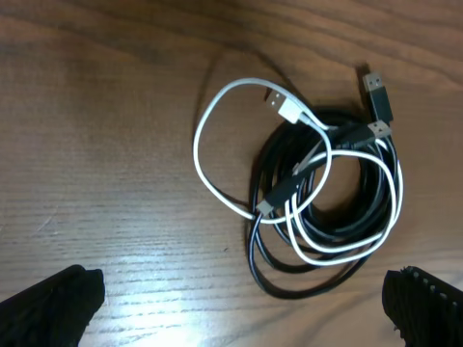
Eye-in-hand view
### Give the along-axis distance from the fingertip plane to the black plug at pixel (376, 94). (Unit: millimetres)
Approx. 165 millimetres.

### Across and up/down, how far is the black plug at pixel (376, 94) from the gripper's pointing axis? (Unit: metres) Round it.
0.10 metres right; 0.02 metres up.

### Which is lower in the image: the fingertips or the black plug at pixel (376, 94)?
The fingertips.

